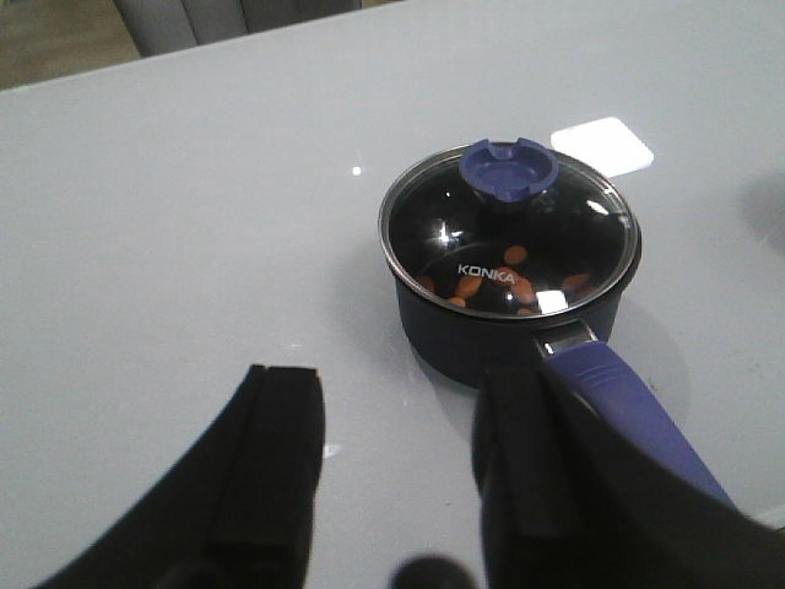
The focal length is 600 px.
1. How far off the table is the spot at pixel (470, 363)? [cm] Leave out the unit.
3
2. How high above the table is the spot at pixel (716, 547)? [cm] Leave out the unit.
30
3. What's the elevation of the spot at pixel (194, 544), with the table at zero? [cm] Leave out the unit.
30
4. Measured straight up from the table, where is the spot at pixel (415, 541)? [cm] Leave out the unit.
0
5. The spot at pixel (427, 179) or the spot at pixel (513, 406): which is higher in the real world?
spot at pixel (513, 406)
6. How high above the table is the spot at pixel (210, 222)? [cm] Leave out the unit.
0
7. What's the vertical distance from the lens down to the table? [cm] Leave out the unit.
38
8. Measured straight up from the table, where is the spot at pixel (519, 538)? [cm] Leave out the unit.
29
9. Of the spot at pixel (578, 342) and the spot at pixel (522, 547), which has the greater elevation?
spot at pixel (522, 547)
